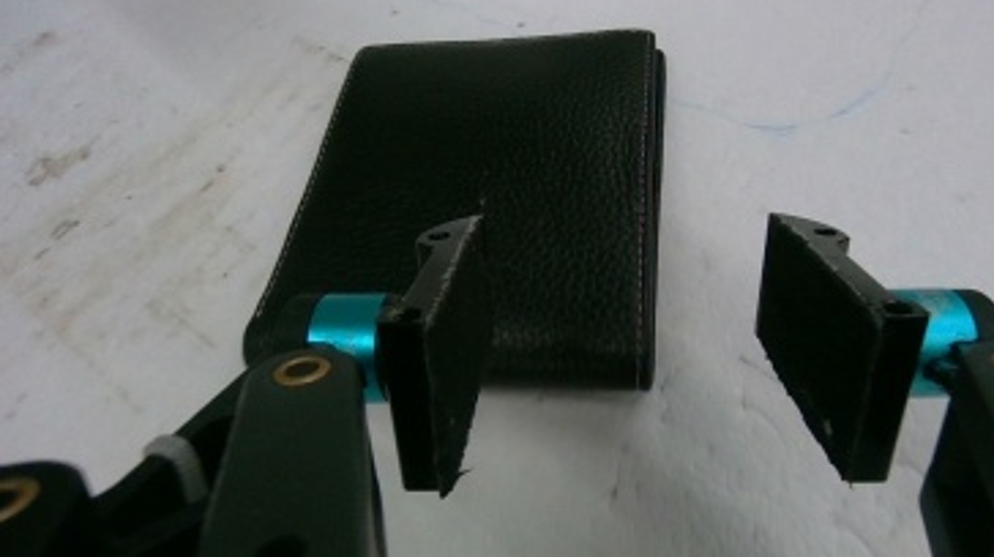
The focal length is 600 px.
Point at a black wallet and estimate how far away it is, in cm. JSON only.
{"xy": [503, 129], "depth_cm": 16.4}
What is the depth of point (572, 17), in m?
0.203
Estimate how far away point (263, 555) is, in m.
0.050
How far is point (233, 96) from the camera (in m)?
0.205
